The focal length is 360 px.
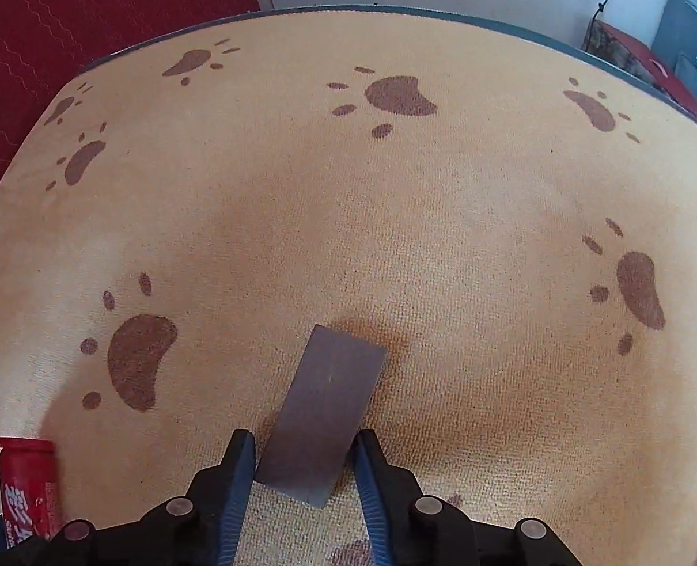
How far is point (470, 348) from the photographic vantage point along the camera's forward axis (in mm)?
130

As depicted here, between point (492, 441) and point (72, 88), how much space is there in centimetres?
48.0

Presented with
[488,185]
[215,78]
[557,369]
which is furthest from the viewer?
[215,78]

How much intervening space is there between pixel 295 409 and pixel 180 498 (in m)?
0.05

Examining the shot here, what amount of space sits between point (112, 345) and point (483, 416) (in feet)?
0.54

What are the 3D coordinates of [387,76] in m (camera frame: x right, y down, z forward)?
(0.028, -0.130, 0.195)

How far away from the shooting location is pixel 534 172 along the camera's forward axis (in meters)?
0.16

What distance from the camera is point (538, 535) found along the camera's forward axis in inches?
2.27

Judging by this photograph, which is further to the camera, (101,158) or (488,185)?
(101,158)

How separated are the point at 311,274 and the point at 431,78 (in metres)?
0.15

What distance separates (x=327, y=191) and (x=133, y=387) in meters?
0.12

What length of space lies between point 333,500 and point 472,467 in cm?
5.3

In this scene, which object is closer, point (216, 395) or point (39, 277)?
point (216, 395)

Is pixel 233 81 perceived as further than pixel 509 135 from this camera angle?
Yes

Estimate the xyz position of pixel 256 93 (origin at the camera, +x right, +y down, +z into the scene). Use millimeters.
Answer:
(-53, -122, 196)

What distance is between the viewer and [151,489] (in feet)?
0.37

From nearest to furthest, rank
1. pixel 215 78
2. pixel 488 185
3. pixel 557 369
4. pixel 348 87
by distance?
pixel 557 369 < pixel 488 185 < pixel 348 87 < pixel 215 78

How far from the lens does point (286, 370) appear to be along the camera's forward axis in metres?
0.13

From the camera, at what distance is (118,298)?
0.484 ft

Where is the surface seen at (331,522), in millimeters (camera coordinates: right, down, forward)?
(-4, 86, 107)

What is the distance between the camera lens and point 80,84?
263 millimetres

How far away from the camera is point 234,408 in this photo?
125 mm

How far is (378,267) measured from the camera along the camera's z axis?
14.4 cm
